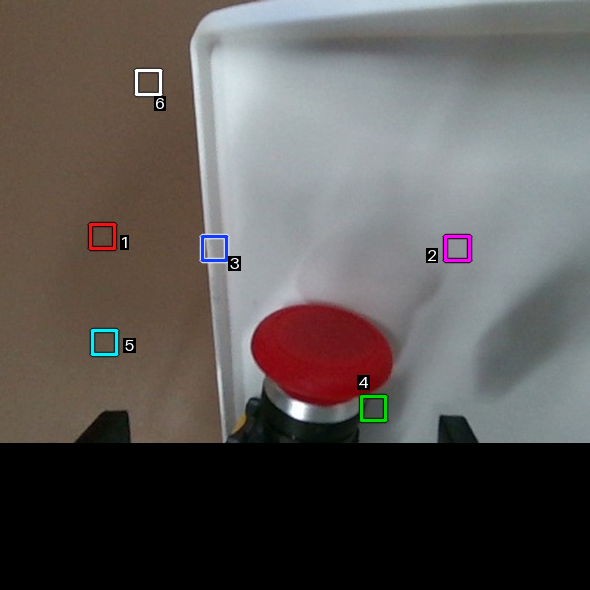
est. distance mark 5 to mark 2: 28.1 centimeters.
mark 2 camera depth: 15.5 centimeters.
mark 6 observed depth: 30.4 centimeters.
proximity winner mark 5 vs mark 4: Mark 4.
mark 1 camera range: 33.7 centimeters.
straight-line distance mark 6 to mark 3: 16.0 centimeters.
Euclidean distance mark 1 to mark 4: 22.1 centimeters.
